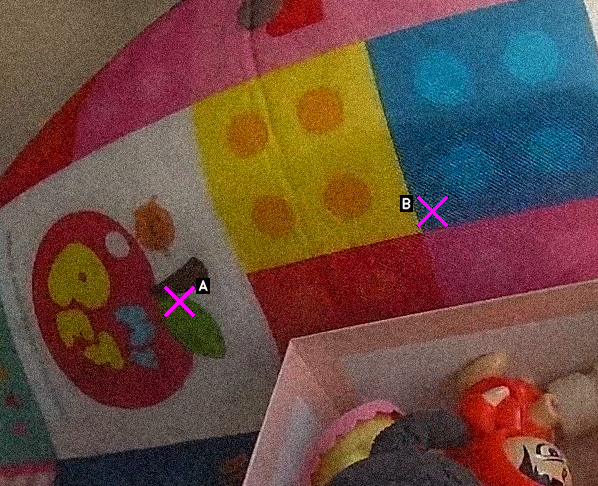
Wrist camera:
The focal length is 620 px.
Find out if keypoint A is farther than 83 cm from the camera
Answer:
No.
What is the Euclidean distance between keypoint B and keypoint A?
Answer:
15.3 cm.
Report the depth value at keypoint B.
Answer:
28.5 cm.
